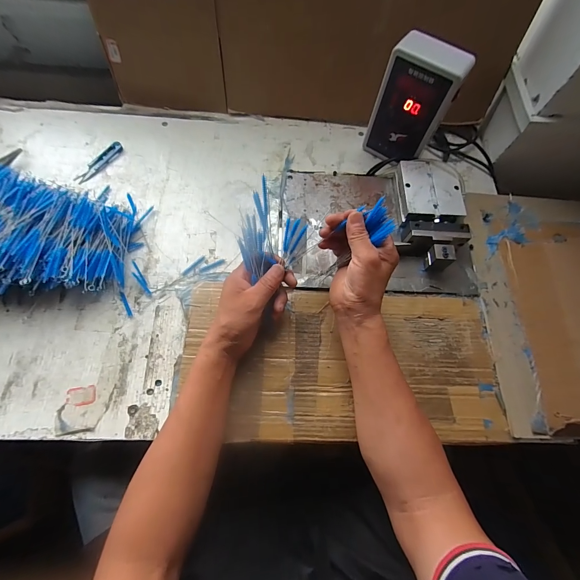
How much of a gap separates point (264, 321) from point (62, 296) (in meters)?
0.310

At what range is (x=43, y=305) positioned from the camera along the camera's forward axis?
44.1 cm

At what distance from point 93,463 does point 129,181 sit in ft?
1.541

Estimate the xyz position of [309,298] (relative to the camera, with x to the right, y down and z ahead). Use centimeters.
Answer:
(3.1, 1.4, 46.2)

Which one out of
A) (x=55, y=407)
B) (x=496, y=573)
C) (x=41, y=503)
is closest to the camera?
(x=496, y=573)

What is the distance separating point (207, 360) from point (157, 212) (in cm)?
29.8

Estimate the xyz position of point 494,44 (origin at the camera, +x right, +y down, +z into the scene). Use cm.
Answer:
(35.5, -42.7, 51.5)

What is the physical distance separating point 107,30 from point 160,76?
0.335ft

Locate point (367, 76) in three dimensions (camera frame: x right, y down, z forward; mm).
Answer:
(145, -399, 553)

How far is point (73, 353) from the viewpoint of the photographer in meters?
0.418

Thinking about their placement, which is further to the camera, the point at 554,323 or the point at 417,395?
the point at 554,323

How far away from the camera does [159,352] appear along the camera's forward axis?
0.424 m

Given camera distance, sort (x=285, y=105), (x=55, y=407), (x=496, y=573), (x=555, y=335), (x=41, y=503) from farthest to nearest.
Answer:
1. (x=41, y=503)
2. (x=285, y=105)
3. (x=555, y=335)
4. (x=55, y=407)
5. (x=496, y=573)

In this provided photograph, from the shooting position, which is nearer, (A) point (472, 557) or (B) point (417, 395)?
(A) point (472, 557)

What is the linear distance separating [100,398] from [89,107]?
0.576 metres

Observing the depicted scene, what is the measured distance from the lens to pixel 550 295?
48.9 cm

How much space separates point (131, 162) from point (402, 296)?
1.776 feet

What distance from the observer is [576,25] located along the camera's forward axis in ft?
1.392

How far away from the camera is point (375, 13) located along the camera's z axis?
48.6 centimetres

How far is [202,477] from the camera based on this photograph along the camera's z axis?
338 mm

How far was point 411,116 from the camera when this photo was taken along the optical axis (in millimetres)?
488

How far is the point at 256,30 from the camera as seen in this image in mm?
515
